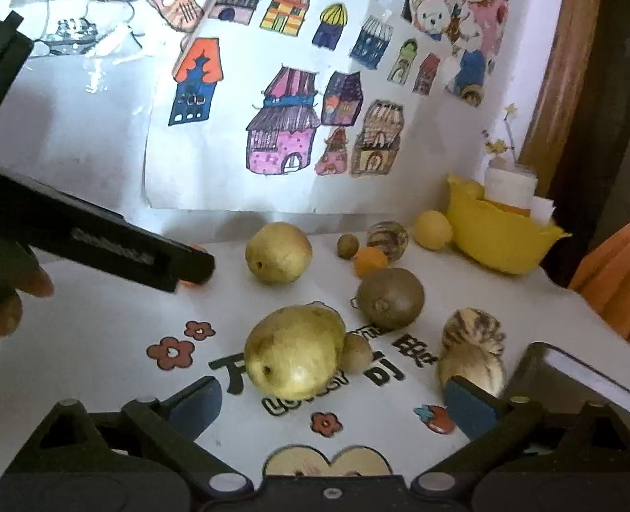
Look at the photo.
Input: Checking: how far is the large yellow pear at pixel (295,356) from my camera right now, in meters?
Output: 0.179
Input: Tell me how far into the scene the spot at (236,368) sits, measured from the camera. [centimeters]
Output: 21.4
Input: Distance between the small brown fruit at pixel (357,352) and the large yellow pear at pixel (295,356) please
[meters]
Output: 0.065
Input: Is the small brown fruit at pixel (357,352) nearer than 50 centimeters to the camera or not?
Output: yes
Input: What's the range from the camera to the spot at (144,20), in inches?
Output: 8.4
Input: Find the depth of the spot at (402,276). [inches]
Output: 11.3
